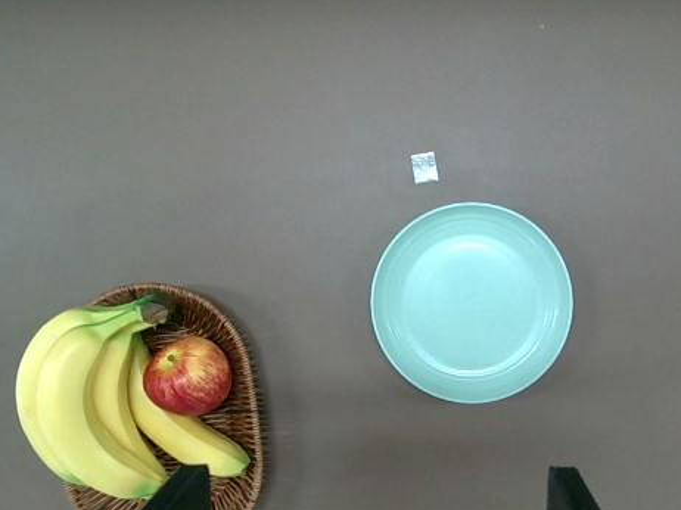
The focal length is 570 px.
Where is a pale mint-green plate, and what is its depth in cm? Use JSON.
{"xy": [473, 292], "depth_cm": 57.8}
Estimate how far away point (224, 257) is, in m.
0.591
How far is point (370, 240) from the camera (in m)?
0.587
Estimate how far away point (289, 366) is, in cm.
59.1
